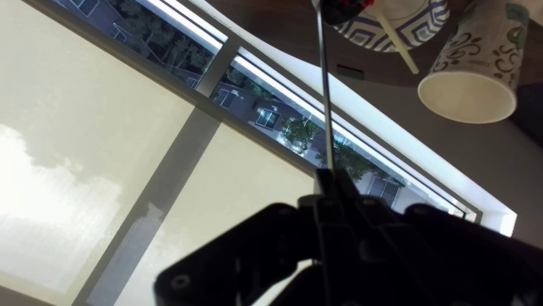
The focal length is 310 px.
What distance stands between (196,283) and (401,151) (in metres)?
1.22

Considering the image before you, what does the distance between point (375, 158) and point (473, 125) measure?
0.37 meters

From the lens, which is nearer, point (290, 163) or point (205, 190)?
point (205, 190)

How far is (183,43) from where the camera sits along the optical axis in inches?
40.59

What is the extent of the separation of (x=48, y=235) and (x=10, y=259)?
0.08 m

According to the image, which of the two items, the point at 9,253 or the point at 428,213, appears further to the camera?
the point at 9,253

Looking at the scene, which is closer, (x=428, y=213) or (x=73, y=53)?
(x=428, y=213)

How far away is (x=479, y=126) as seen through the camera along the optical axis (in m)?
1.16

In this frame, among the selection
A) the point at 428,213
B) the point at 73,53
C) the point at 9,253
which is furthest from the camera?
the point at 73,53

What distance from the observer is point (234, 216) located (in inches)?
34.53

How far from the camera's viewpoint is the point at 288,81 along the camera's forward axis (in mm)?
1052

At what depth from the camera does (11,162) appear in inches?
27.76

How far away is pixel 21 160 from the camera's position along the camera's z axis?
71.2cm

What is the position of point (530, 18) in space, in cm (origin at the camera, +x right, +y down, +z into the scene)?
(26.9, -14.2, 32.7)

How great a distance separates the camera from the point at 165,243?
805mm

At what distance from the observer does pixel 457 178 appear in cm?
116.0

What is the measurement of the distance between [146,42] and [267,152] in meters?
0.52

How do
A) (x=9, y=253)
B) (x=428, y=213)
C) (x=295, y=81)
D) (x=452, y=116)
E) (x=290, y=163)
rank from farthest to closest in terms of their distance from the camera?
(x=295, y=81), (x=290, y=163), (x=9, y=253), (x=452, y=116), (x=428, y=213)

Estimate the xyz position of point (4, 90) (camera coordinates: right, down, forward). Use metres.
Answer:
(-0.615, -0.145, 0.712)

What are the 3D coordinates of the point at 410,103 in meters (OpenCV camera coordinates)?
(0.452, -0.168, 1.034)

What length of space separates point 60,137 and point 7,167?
122 millimetres

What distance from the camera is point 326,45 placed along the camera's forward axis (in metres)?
0.52

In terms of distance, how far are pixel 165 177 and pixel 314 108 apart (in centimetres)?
58.5
